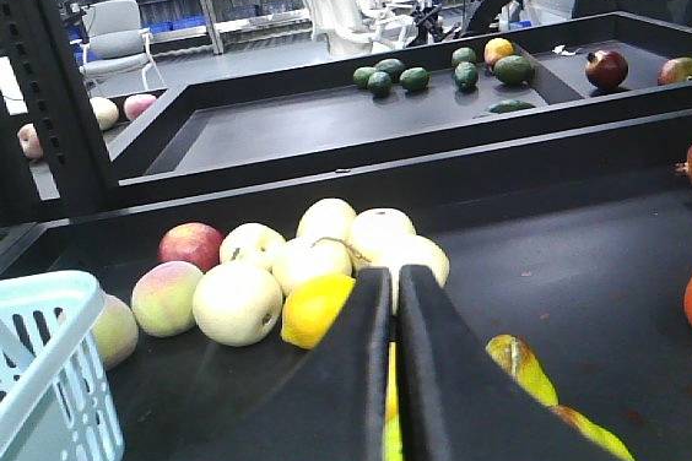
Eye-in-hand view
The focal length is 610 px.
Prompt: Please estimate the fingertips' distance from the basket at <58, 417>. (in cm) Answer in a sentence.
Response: From the fingertips, the distance to the basket at <58, 417> comes to 38.9 cm.

